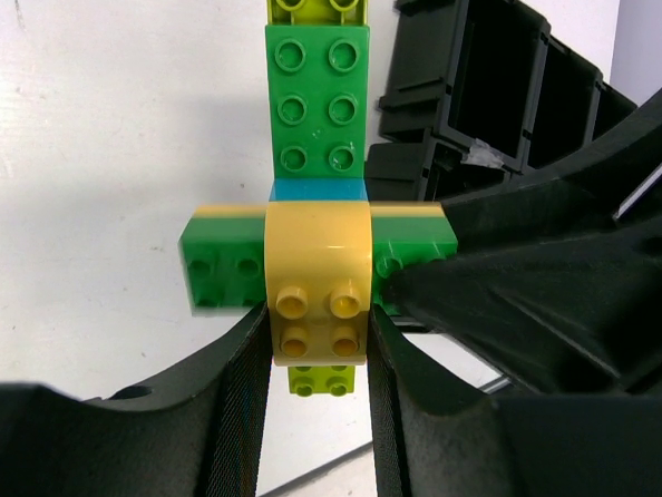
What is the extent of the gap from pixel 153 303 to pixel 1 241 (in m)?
0.096

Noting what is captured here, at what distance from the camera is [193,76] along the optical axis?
0.301 metres

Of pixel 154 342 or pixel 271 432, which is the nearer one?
pixel 154 342

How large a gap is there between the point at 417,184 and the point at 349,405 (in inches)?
9.38

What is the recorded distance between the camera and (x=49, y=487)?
0.039 m

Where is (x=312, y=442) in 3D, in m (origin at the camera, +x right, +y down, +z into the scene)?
(-0.018, 0.190, 0.420)

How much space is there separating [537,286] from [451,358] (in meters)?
0.419

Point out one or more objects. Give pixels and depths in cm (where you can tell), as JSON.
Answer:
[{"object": "lime brick", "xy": [318, 1]}, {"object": "long green brick", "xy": [318, 110], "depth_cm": 14.0}]

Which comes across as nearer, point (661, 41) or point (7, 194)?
point (7, 194)

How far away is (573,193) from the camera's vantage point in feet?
0.553

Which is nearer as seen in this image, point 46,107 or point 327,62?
point 327,62

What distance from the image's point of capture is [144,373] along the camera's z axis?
12.37 inches

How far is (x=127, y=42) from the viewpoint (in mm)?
274

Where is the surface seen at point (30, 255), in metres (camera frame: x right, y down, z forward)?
(-0.181, 0.004, 0.262)

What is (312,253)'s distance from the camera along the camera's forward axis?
4.96 inches

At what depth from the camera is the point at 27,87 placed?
0.818 ft

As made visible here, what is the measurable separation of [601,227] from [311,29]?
0.435ft

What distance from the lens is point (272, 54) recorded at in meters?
0.133
